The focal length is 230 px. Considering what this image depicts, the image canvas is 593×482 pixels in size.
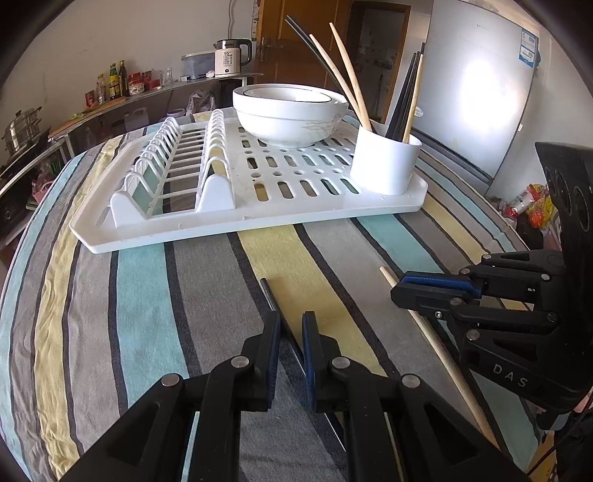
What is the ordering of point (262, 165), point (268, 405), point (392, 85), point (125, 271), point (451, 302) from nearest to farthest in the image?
point (268, 405), point (451, 302), point (125, 271), point (262, 165), point (392, 85)

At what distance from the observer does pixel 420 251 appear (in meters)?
0.18

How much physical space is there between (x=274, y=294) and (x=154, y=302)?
0.268 ft

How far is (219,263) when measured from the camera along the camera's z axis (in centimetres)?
15.5

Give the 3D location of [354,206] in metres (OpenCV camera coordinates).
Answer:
(0.053, -0.047, 0.194)

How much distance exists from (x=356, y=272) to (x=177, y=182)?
0.20 metres

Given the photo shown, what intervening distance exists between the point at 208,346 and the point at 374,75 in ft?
13.71

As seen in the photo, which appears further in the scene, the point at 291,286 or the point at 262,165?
the point at 262,165

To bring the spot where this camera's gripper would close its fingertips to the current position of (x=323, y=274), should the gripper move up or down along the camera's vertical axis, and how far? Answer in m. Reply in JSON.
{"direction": "up", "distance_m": 0.024}

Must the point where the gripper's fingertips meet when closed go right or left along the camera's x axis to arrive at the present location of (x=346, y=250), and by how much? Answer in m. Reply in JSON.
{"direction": "right", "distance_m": 0.041}

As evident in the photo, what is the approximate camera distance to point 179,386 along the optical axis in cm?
6.2

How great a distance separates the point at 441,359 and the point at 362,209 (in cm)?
13.7

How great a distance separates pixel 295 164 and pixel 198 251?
0.513 feet

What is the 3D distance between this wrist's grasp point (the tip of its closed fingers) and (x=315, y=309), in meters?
0.02

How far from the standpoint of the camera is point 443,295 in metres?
0.11

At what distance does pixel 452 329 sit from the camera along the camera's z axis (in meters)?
0.10

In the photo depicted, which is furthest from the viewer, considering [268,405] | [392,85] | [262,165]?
[392,85]

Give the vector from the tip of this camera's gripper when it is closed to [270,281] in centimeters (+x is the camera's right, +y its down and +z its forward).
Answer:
(-1.5, -2.1, 1.9)

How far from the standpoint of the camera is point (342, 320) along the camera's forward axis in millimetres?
136

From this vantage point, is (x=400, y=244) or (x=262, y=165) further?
(x=262, y=165)

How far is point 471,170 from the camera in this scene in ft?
2.25

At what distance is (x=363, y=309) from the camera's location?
0.14 m

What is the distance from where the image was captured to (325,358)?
0.275 feet

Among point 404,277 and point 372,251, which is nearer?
point 404,277

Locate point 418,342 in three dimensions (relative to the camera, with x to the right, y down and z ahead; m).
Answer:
(0.083, 0.055, 0.129)

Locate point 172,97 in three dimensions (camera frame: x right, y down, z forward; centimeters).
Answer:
(-80.3, -107.6, 106.7)

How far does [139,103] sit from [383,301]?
1610 millimetres
